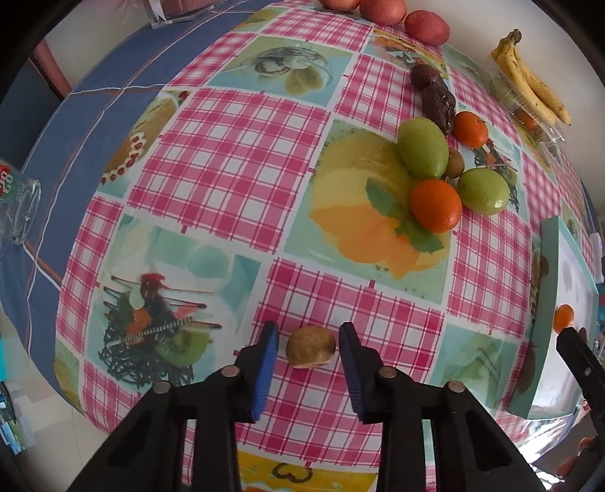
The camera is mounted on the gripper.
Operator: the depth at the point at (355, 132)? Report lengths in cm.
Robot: About 15.5 cm from the camera.
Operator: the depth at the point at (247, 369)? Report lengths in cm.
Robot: About 8.1 cm from the camera.
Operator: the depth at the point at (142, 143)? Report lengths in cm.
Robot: About 13.7 cm from the camera.
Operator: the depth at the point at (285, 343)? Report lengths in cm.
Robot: About 13.0 cm from the camera.
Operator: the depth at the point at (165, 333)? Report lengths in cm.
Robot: About 12.2 cm from the camera.
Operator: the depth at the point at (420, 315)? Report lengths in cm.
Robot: About 14.0 cm from the camera.
